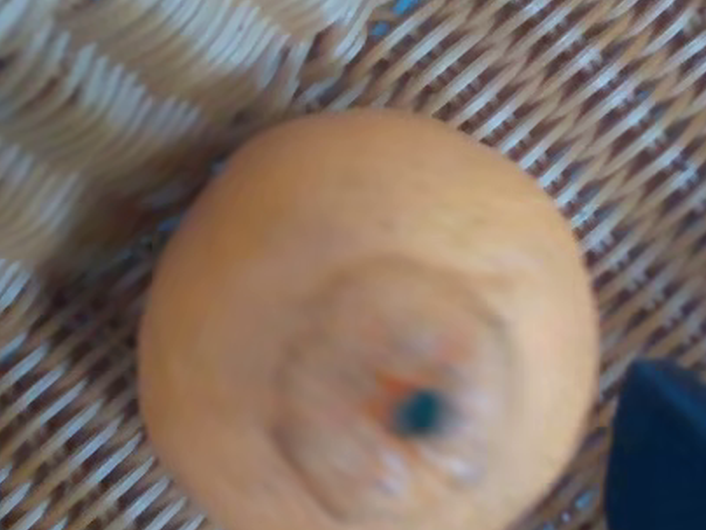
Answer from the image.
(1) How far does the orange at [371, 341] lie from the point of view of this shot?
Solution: That's 6.0 inches.
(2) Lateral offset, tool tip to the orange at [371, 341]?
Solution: Roughly 0.4 inches right for the orange at [371, 341].
